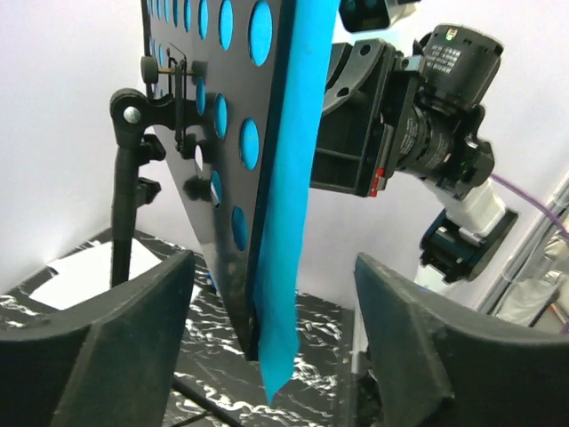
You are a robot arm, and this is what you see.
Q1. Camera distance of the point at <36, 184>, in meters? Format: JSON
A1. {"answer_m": 0.708}

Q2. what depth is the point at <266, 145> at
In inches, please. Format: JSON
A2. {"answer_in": 5.1}

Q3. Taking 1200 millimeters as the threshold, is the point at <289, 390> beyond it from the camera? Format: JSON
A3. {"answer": false}

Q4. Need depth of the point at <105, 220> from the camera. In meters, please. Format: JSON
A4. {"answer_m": 0.982}

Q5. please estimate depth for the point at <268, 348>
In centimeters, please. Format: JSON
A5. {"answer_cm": 17.4}

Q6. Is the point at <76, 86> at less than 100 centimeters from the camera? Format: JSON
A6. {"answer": true}

